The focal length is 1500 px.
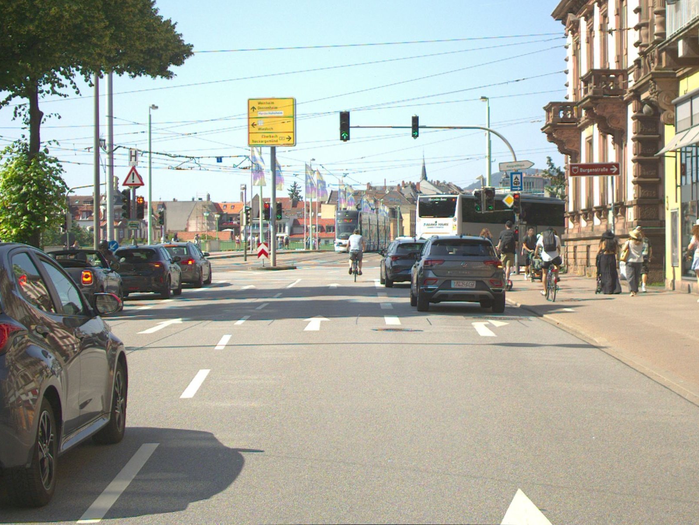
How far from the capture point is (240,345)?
2014 centimetres

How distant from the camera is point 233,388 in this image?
48.1 feet

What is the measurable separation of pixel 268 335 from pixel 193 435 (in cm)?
1078

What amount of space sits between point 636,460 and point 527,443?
95 cm

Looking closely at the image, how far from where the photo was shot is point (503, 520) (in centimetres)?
801

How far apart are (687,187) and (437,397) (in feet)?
83.3

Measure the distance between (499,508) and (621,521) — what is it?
0.70 m

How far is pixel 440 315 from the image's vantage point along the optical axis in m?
27.5

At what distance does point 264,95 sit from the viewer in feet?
235

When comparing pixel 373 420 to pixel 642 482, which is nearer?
pixel 642 482

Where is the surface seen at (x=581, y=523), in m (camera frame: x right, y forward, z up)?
(1.25, 8.03, -1.39)

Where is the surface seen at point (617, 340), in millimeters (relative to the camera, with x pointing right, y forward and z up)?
(3897, 21718, -1118)

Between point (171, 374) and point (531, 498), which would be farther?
point (171, 374)

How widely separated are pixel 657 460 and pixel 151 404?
493 centimetres

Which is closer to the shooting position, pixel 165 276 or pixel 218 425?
pixel 218 425

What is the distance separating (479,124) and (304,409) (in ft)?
152

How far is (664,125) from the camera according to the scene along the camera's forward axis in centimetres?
4296

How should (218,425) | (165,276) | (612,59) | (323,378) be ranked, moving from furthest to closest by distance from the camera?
1. (612,59)
2. (165,276)
3. (323,378)
4. (218,425)

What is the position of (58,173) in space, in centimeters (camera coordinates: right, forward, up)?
(-767, 3952, 231)

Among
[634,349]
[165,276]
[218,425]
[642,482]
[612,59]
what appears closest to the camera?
[642,482]

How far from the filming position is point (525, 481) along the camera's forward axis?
30.8 ft

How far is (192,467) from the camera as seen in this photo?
992 centimetres

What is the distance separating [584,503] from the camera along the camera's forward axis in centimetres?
863
